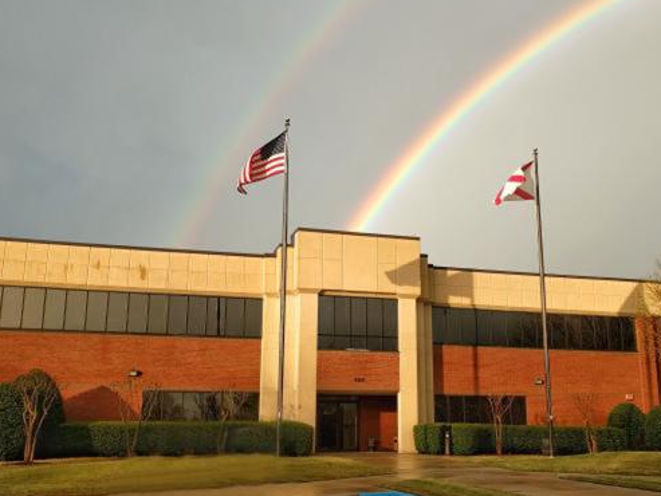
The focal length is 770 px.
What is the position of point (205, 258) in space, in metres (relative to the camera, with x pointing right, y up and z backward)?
(-5.59, -0.45, -35.45)

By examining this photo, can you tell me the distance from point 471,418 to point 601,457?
1293cm

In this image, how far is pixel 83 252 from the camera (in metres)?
34.3

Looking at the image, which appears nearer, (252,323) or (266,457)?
(266,457)

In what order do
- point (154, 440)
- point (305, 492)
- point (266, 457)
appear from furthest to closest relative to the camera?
point (154, 440)
point (266, 457)
point (305, 492)

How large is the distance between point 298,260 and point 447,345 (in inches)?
343

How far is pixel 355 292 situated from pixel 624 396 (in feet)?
51.9

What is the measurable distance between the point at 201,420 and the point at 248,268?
277 inches

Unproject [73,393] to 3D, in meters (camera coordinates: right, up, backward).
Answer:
(-10.44, -5.93, -32.52)

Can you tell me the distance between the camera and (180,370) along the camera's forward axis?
111 feet

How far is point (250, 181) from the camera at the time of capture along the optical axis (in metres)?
29.1

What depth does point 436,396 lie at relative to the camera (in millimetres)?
36631

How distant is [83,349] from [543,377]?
21554mm

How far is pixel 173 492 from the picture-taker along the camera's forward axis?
1710 centimetres

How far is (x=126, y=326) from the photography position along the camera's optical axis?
33.9m

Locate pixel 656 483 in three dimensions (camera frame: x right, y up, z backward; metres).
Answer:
(7.43, -5.38, -17.24)

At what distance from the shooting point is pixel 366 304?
35.2 m

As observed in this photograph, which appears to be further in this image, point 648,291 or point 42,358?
point 648,291

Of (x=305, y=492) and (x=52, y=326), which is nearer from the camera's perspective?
(x=305, y=492)

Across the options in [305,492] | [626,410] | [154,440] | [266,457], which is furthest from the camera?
[626,410]

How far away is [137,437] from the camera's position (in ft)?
98.7

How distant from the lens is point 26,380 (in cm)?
2818

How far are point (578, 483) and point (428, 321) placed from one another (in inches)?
760
